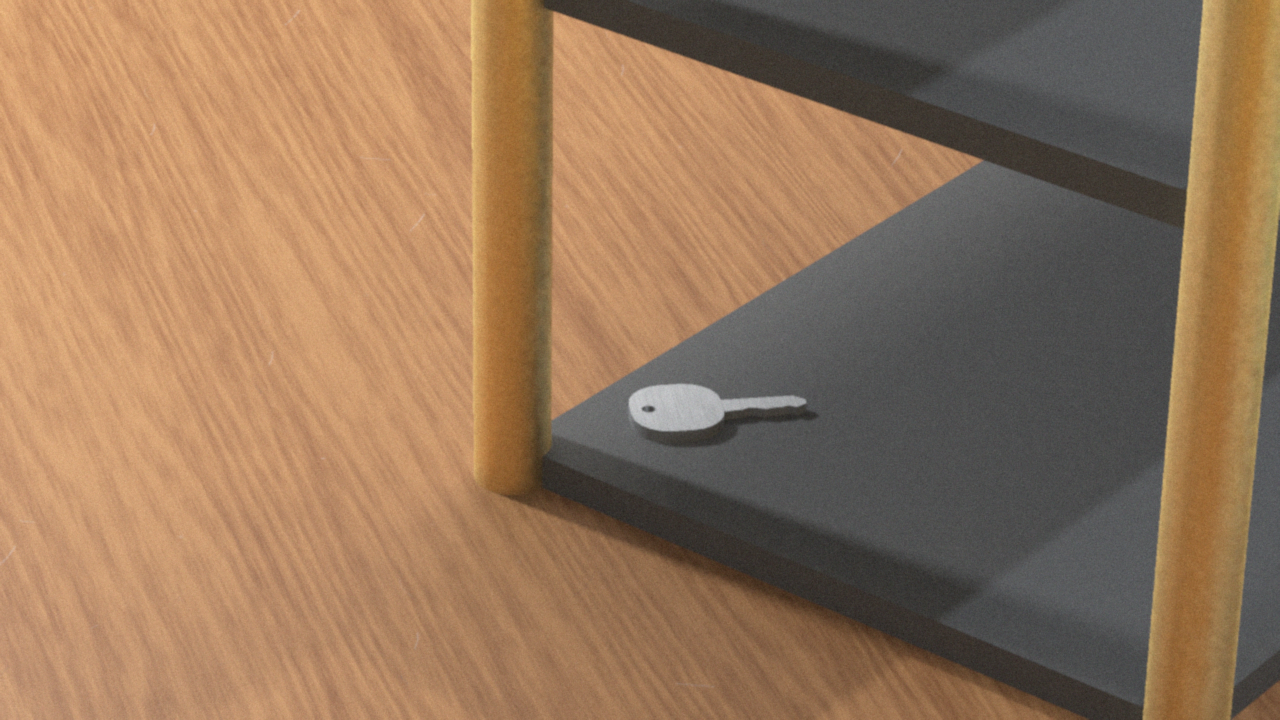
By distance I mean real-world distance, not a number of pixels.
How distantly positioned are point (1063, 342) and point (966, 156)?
14.4 cm

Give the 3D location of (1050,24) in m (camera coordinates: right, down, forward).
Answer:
(0.105, -0.086, 1.103)

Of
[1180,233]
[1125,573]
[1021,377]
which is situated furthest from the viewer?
[1180,233]

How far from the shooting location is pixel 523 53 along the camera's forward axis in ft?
3.722

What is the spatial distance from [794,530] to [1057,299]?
0.157 meters

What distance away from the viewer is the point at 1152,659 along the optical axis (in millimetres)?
1072

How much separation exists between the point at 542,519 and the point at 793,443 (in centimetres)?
7.5

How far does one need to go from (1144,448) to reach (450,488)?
0.194 metres

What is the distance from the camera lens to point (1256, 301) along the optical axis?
101.6 centimetres

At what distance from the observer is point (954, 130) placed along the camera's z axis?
1059 millimetres

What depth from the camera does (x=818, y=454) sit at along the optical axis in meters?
1.201

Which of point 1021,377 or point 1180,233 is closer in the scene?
point 1021,377

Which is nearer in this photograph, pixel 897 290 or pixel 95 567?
pixel 95 567

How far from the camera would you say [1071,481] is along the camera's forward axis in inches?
46.85

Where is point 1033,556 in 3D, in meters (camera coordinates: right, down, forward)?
(0.105, 0.053, 1.155)

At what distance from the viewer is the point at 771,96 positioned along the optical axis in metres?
1.426

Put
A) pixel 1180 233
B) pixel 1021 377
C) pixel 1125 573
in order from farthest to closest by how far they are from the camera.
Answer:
pixel 1180 233 → pixel 1021 377 → pixel 1125 573

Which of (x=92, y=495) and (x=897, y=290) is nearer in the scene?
(x=92, y=495)

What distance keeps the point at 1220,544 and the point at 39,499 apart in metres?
0.340

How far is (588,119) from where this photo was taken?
140.9cm

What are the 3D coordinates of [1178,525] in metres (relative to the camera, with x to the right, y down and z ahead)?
(0.131, 0.040, 1.048)

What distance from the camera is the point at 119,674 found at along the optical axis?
111.7 cm

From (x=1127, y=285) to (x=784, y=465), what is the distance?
0.152m
